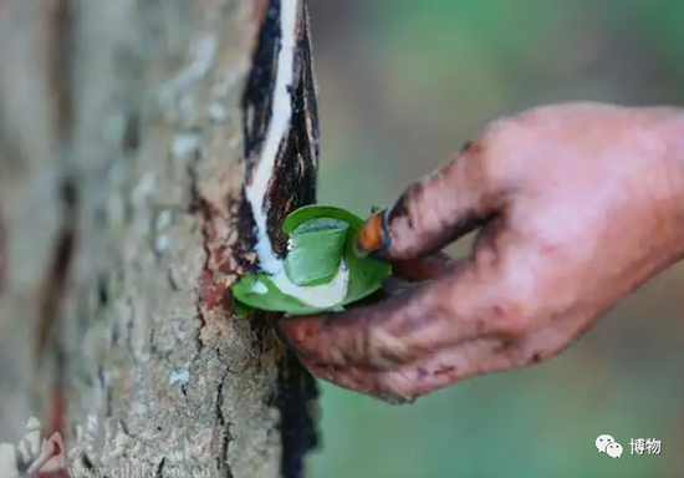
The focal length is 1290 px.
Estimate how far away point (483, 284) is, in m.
0.504
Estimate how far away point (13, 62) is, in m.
0.466
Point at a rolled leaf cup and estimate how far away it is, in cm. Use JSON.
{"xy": [316, 263], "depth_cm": 54.9}
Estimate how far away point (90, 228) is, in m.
0.498
